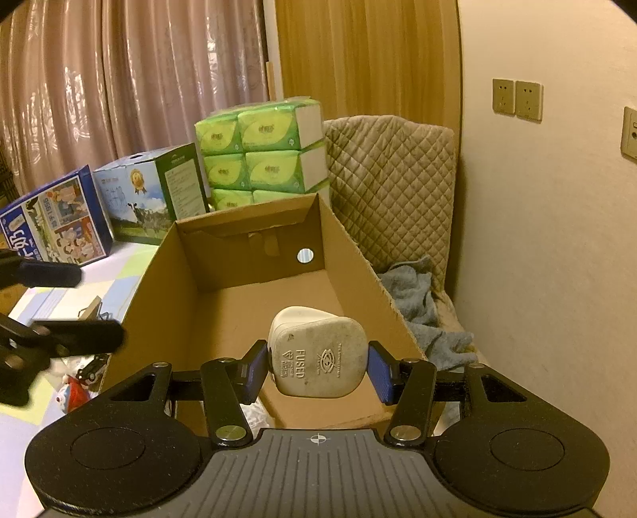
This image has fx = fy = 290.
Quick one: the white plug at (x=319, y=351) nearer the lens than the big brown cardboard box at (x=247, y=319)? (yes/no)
Yes

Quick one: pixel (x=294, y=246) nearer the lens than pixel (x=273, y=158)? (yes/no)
Yes

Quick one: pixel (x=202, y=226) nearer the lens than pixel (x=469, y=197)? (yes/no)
Yes

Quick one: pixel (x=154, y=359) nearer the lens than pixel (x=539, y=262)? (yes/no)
Yes

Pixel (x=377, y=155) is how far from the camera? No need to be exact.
0.68 meters

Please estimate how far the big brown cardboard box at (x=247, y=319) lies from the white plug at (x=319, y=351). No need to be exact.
0.29 meters

